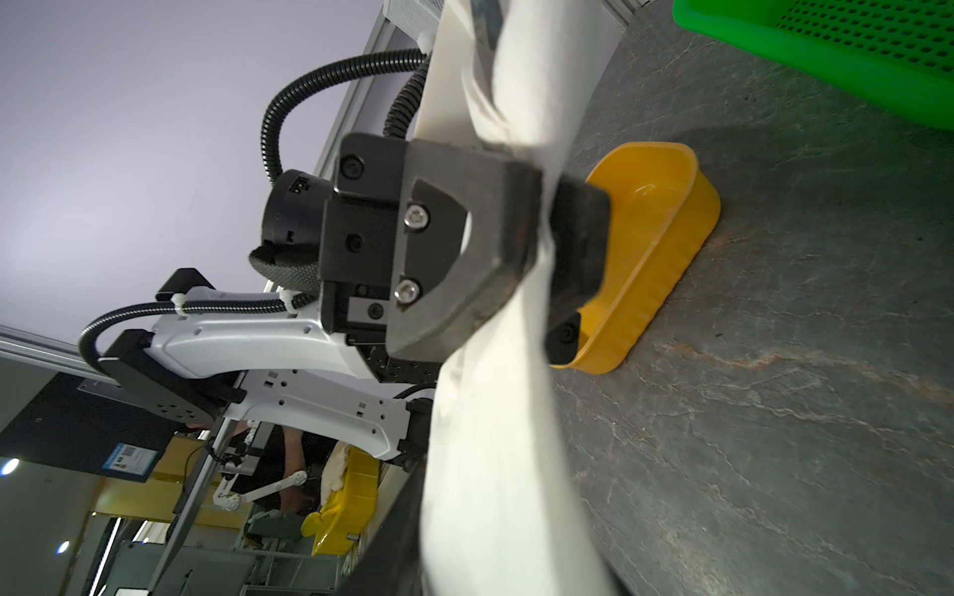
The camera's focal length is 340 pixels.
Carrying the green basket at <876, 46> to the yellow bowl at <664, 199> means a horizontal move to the left in the frame.
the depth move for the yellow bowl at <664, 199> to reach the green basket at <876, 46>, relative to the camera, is closer
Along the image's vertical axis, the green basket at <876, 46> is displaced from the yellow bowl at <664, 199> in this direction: up.
